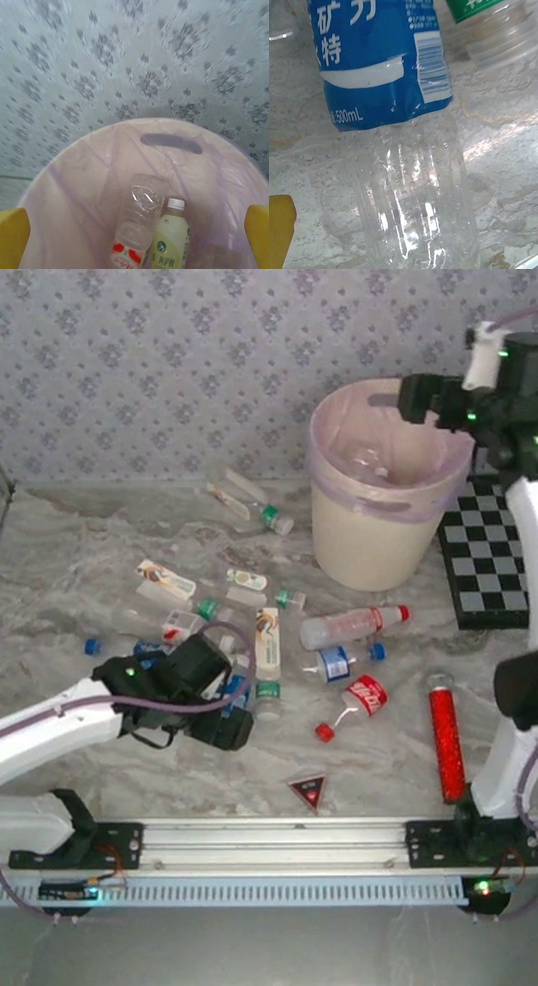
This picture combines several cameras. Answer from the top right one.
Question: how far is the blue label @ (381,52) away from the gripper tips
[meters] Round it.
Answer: 0.06 m

